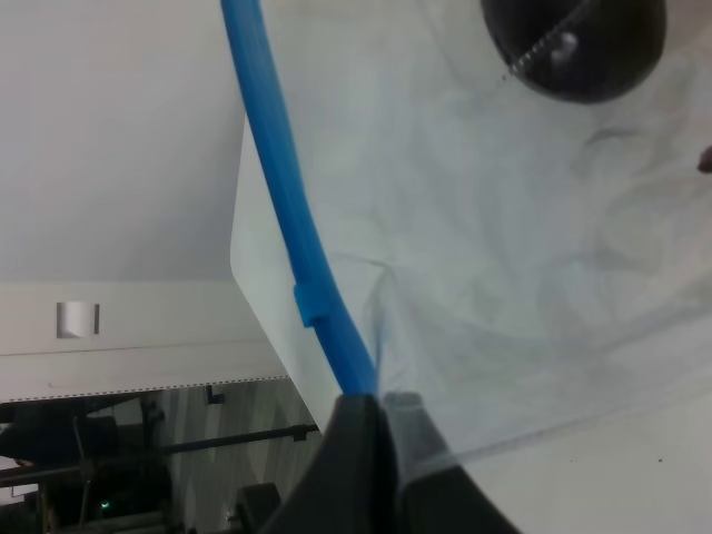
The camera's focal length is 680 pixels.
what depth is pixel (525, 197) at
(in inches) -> 12.1 inches
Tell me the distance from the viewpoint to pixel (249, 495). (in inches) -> 21.4 inches
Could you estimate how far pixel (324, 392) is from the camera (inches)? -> 21.1 inches
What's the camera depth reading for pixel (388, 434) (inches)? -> 4.0 inches
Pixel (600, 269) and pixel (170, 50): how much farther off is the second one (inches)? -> 16.0 inches
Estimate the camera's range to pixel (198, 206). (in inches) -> 33.6 inches
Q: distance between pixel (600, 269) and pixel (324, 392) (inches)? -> 12.2 inches
